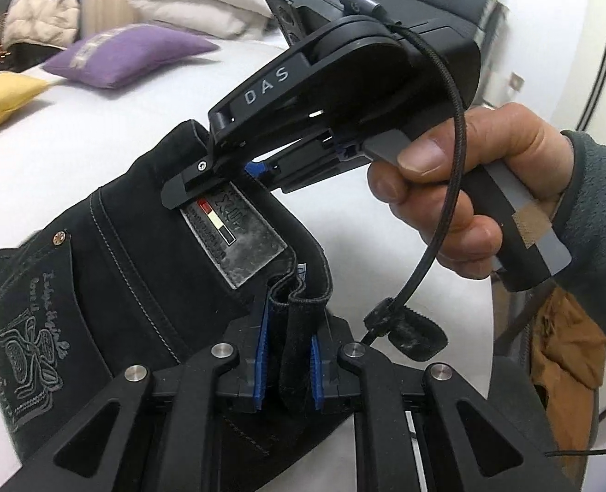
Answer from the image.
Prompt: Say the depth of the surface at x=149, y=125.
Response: 14.8 in.

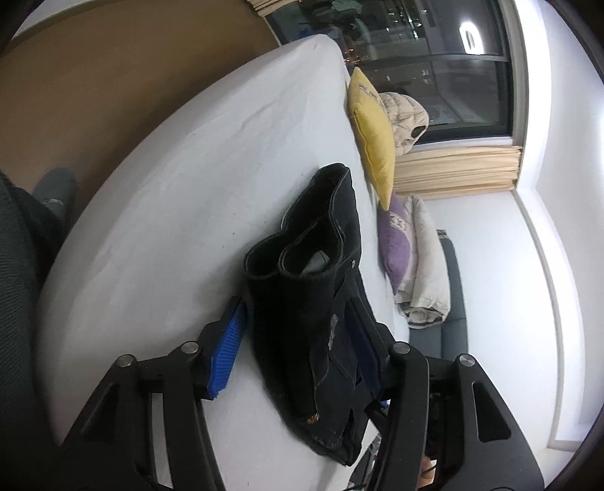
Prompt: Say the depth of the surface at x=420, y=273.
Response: 56.9 in.

